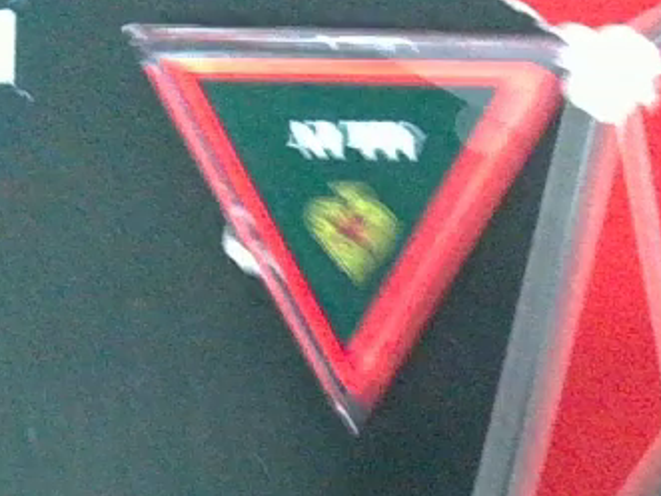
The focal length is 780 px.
> From where this photo was taken, how far away is the triangular token at (360,221), in inches?
4.9 in.
> How far from point (414,433) is the triangular token at (360,221), in inches?
1.4 in.
> Is point (72,299) nearer than 10 in to the camera or not? Return a boolean.
True
> Where along the depth axis is the mat at (88,431), counting from the camera, in inches?
5.0 in.
> What's the distance to point (574,55) from the camera position, in inches?
5.2 in.
> i need the depth for point (504,87)
Give it in inches.
5.1 in.
> Tell me how far into the scene point (484,27) sits, measured from the camera. Give it in inches.
5.3 in.
